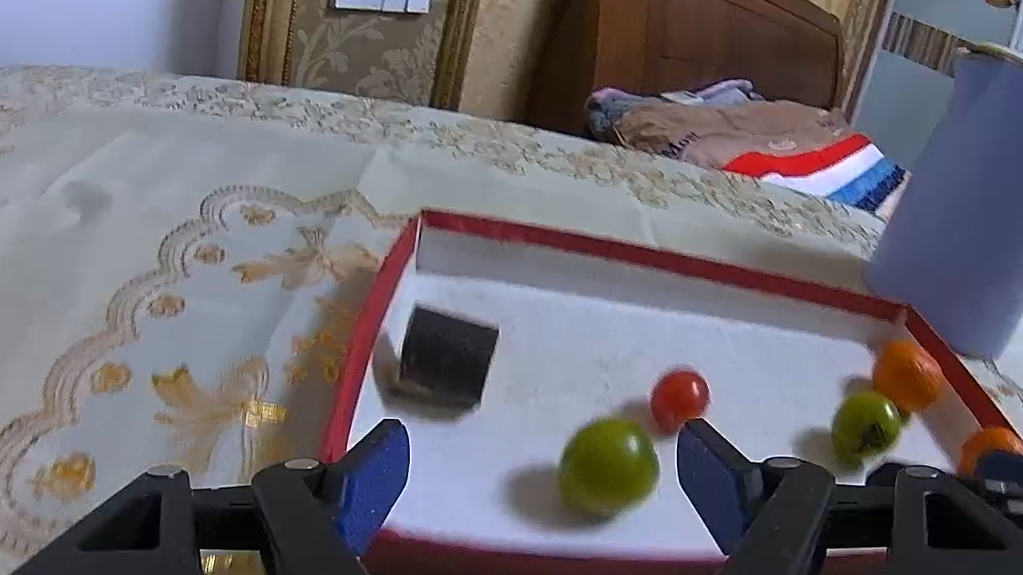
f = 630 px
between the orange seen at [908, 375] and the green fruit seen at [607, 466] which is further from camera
The orange is the farther one.
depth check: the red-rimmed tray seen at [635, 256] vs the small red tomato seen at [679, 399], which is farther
The red-rimmed tray is the more distant one.
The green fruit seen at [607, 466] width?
Something like 3.6 cm.
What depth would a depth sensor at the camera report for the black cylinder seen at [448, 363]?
About 23.2 cm from the camera.
